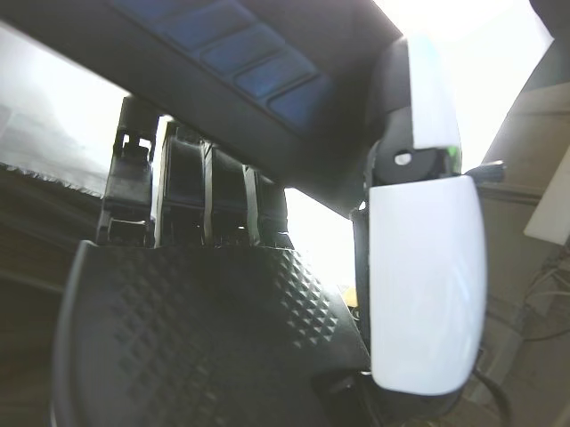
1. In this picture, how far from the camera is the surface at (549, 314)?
1.73m.
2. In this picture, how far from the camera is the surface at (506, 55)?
0.59m.
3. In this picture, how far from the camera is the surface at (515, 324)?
1.66m.
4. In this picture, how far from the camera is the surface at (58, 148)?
0.34m.
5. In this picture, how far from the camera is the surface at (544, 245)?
1.57m.
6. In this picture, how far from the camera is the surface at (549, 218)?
1.59m.
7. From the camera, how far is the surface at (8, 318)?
0.47m.
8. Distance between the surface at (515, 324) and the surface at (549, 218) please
0.62m.
